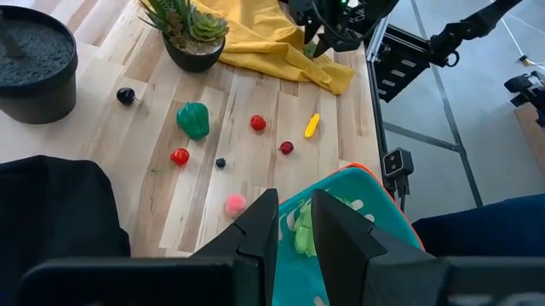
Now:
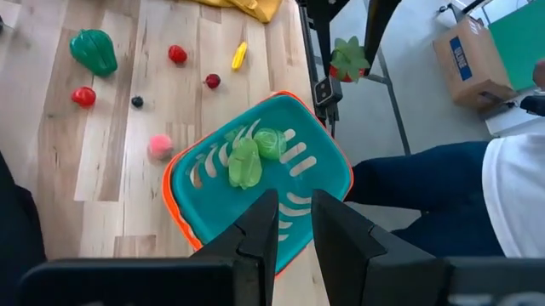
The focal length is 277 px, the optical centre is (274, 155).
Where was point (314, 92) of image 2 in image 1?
[383, 163]
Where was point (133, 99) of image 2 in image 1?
[217, 160]
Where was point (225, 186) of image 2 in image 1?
[290, 251]
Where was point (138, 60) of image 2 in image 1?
[225, 127]
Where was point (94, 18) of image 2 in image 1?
[196, 92]
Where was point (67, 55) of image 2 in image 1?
[173, 122]
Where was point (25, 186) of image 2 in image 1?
[126, 230]
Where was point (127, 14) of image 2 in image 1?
[221, 89]
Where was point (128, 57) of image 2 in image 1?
[217, 124]
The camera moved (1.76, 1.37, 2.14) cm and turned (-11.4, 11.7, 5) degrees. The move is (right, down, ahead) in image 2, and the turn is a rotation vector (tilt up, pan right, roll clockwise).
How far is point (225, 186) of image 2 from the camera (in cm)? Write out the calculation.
Match in image 1: (290, 251)
Lens distortion: small
Without the rotation = (290, 251) rotated by (11.4, -11.7, -5) degrees = (239, 194)
Disparity in x = 239 − 225 = 14 px
Pixels from centre = 239 − 274 = -35 px
Depth = (focal length × move right − pixels from centre × move ahead) ÷ disparity = (277 × 1.76 − (-35) × 2.14) ÷ 14 = (487.52 − (-74.9)) ÷ 14 = 562.42 ÷ 14 = 40.2 cm
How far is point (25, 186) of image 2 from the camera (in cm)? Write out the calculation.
Match in image 1: (126, 230)
Lens distortion: small
Without the rotation = (126, 230) rotated by (11.4, -11.7, -5) degrees = (57, 196)
Disparity in x = 57 − 25 = 32 px
Pixels from centre = 57 − 274 = -217 px
Depth = (focal length × move right − pixels from centre × move ahead) ÷ disparity = (277 × 1.76 − (-217) × 2.14) ÷ 32 = (487.52 − (-464.38)) ÷ 32 = 951.9 ÷ 32 = 29.7 cm
